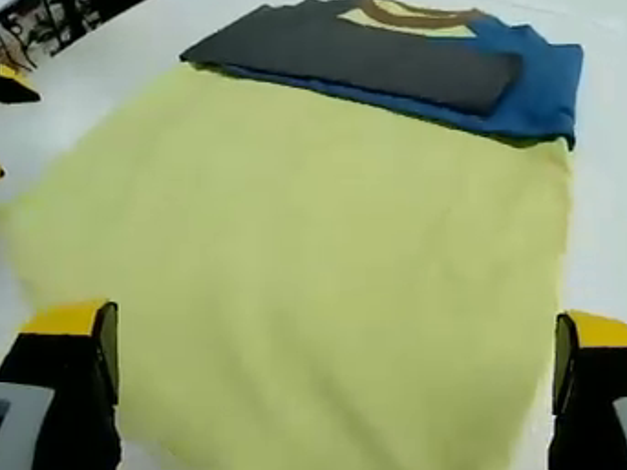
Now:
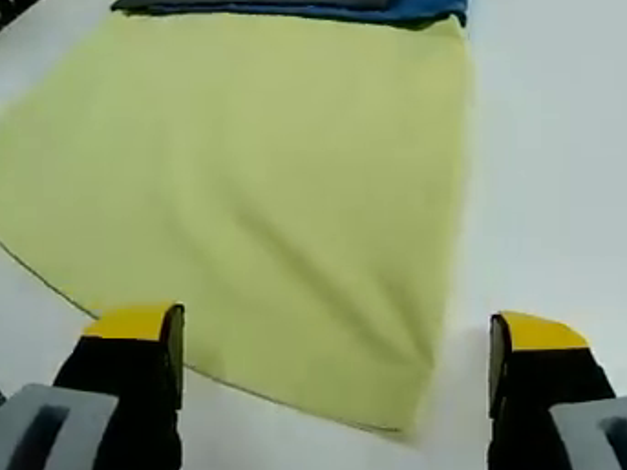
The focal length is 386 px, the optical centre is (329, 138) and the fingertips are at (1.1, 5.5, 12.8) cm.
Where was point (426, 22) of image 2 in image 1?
[530, 141]
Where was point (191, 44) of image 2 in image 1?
[261, 119]
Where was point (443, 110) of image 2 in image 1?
[539, 267]
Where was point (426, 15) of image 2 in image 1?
[532, 133]
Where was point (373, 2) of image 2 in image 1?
[473, 104]
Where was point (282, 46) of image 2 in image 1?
[363, 143]
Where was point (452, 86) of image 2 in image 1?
[552, 233]
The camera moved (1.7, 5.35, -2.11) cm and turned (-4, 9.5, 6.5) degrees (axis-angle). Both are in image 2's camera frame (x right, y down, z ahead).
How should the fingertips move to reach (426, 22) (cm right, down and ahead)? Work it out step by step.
Same point in image 1: (530, 141)
Lens distortion: too large to triangulate
Depth by eye ≈ 25.8 cm
Right of the camera ≈ 6.9 cm
Down from the camera ≈ -8.1 cm
Offset = (right, down, depth) − fingertips = (6.9, -8.1, 25.8) − (1.1, 5.5, 12.8) = (5.8, -13.6, 13.0) cm
Between the fingers? no
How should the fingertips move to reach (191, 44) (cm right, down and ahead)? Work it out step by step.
Same point in image 1: (261, 119)
Lens distortion: too large to triangulate
Depth by eye ≈ 27.7 cm
Right of the camera ≈ -10.6 cm
Down from the camera ≈ -7.2 cm
Offset = (right, down, depth) − fingertips = (-10.6, -7.2, 27.7) − (1.1, 5.5, 12.8) = (-11.7, -12.7, 14.9) cm
Between the fingers? no
